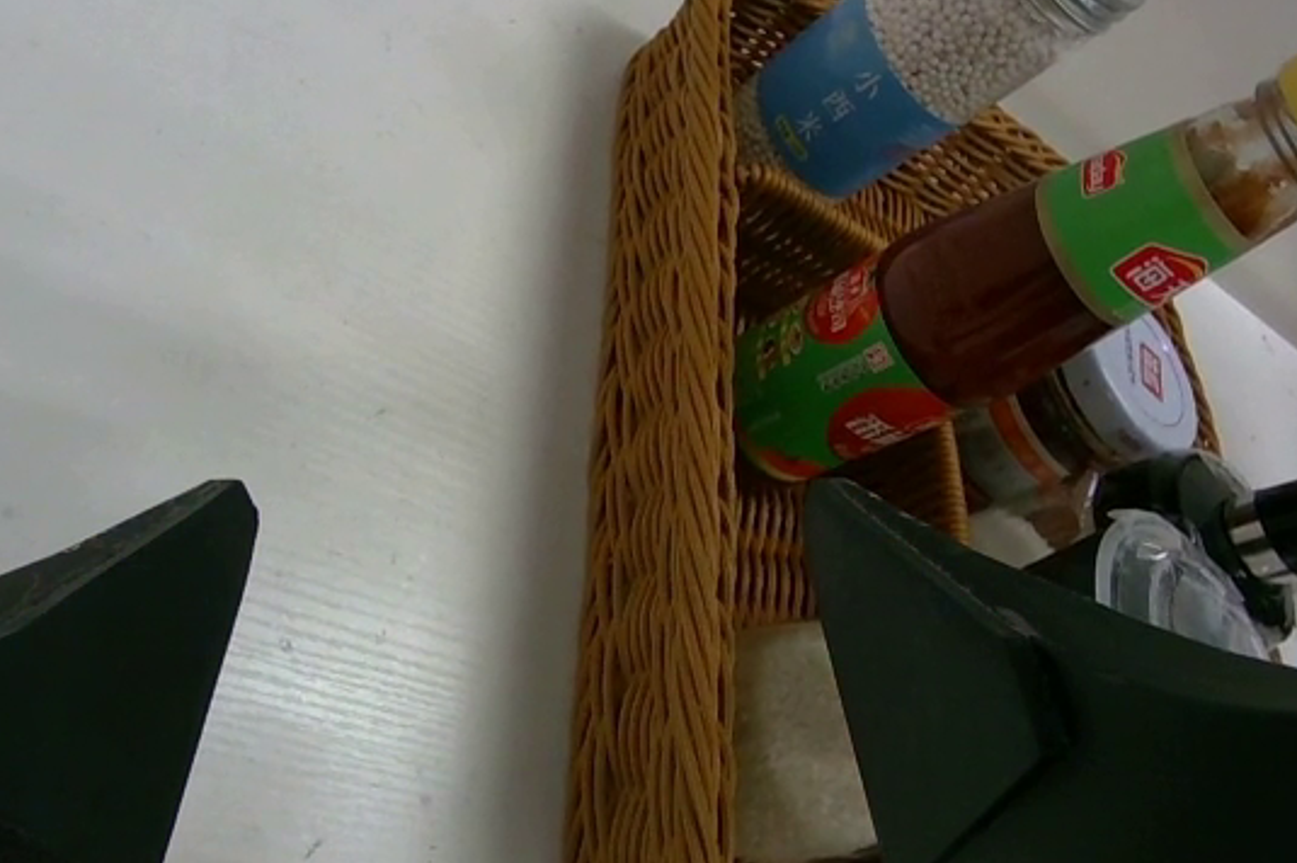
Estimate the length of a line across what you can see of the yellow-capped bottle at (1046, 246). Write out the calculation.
Real size ≈ 4.2 cm
Edges: (1019, 188), (1090, 342)
Size in the image = √((1090 − 1019)² + (342 − 188)²) = 170 px
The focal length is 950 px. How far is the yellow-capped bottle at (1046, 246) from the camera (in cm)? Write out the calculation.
Depth = focal length × real size ÷ size in the image = 950 × 4.2 ÷ 170 = 23.5 cm
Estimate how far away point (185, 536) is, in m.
0.12
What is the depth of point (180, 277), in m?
0.25
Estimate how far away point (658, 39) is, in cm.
36.7
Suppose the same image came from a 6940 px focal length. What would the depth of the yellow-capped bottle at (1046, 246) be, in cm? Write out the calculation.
Depth = focal length × real size ÷ size in the image = 6940 × 4.2 ÷ 170 = 171.5 cm
